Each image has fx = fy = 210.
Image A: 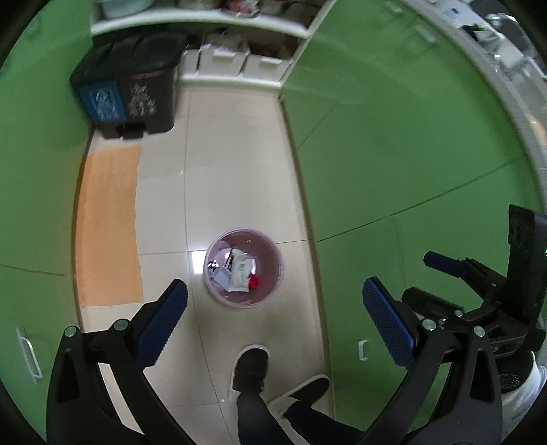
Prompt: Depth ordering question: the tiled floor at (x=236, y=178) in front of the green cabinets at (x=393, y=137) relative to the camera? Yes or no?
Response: No.

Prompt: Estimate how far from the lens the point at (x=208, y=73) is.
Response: Looks like 0.772 meters.

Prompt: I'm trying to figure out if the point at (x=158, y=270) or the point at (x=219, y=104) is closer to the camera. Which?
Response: Should be the point at (x=158, y=270).

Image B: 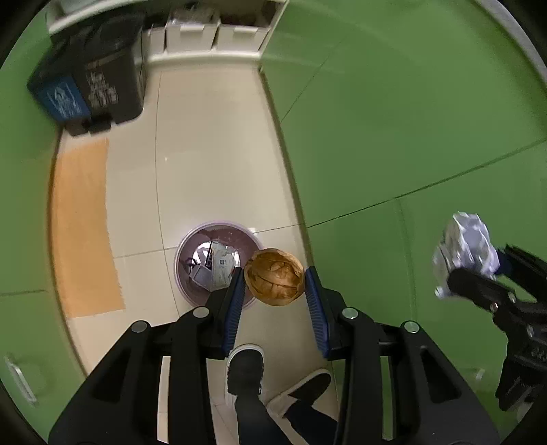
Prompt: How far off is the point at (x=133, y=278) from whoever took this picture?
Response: I'd estimate 0.530 meters.

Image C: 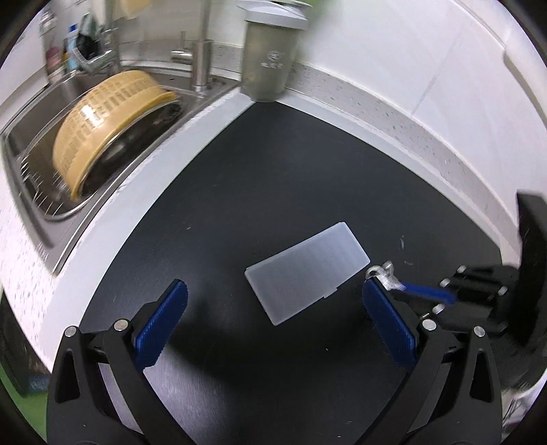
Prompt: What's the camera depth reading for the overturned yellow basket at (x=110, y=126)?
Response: Maybe 0.144 meters.

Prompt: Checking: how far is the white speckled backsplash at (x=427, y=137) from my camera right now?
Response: The white speckled backsplash at (x=427, y=137) sits about 0.293 meters away.

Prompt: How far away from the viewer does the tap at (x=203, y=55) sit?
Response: About 0.240 meters.

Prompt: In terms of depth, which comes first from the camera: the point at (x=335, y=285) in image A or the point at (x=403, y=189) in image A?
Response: The point at (x=403, y=189) in image A is closer.

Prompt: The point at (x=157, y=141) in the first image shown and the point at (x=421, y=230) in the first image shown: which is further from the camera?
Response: It would be the point at (x=157, y=141) in the first image shown.

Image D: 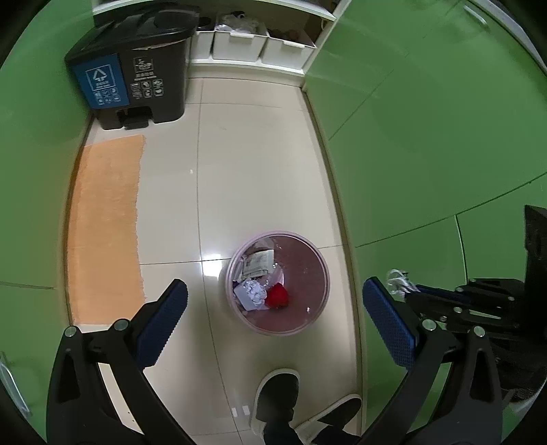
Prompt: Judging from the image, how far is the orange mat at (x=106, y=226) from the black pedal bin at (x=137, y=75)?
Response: Roughly 0.454 meters in a straight line.

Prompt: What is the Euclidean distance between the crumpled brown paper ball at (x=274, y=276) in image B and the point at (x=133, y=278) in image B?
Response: 0.619 meters or so.

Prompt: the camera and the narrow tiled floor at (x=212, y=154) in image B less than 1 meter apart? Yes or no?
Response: Yes.

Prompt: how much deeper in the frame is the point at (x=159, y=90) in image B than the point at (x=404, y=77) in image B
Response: 0.408 meters, approximately.

